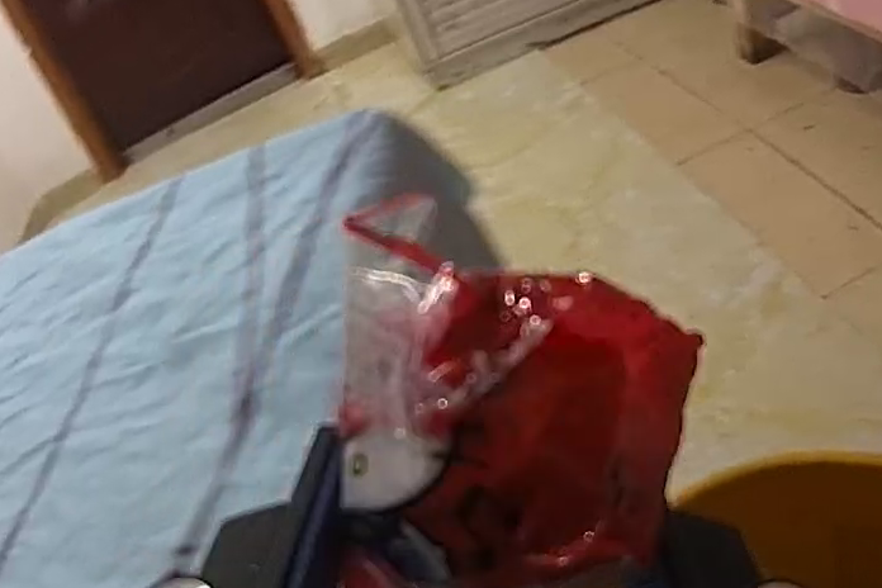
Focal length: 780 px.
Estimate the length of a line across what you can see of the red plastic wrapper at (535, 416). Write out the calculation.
Physical span ≈ 4.3 cm
Edges: (340, 411), (682, 421)
Apparent span = √((682 − 340)² + (421 − 411)²) = 342 px
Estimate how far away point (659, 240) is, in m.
1.398
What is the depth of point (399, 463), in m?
0.090
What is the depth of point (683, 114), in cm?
169.1
